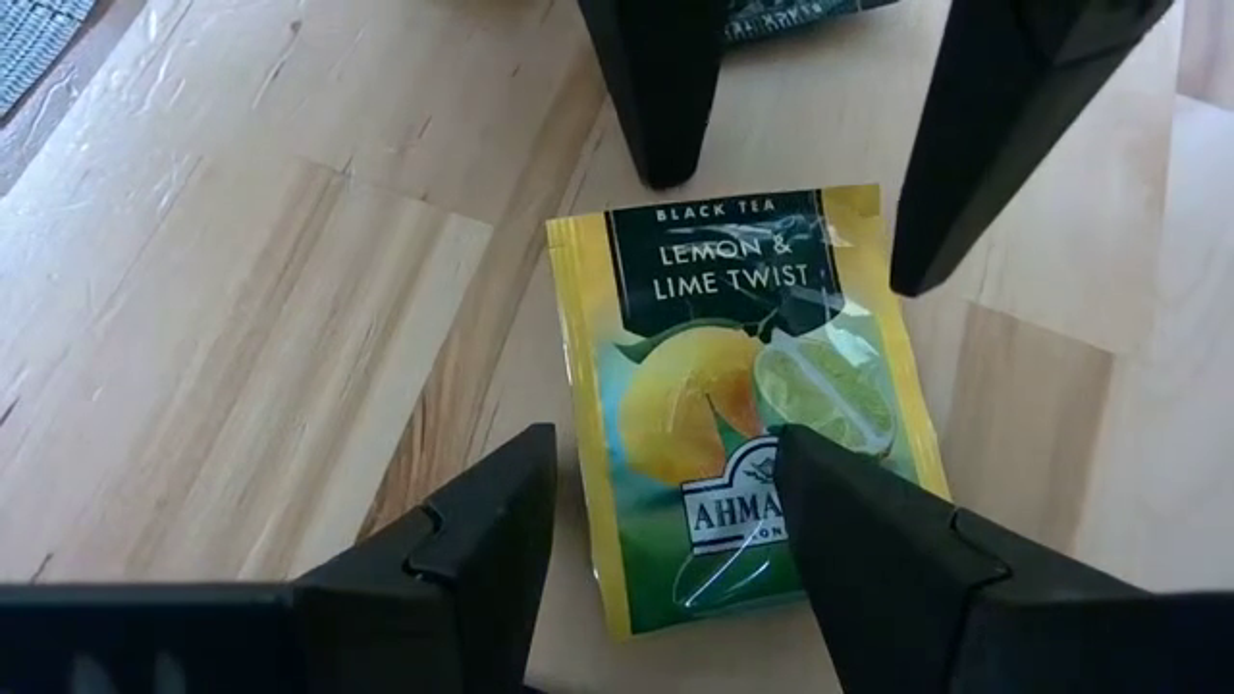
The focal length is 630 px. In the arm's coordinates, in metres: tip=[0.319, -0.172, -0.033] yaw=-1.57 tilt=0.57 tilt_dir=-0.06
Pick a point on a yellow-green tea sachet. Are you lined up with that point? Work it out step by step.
Yellow-green tea sachet: at (760, 403)
Spot straight below the gripper: (679, 460)
Offset right in the image ≈ 0.014 m
Offset up in the image ≈ 0.009 m
Image right, in the arm's axes = (cos(yaw), sin(yaw)) = (cos(-1.57), sin(-1.57)) = (0.001, -1.000)
Image up, in the arm's axes = (-sin(yaw), cos(yaw)) = (1.000, 0.001)
Move = offset right × image right + offset up × image up = 0.014 × (0.001, -1.000) + 0.009 × (1.000, 0.001) = (0.009, -0.014) m
Goal = tip + move = (0.319, -0.172) + (0.009, -0.014) = (0.328, -0.186) m
Distance to move = √(0.009² + (-0.014)²) = 0.017 m
Lined up (within 0.02 m)? 0.017 < 0.02, so yes
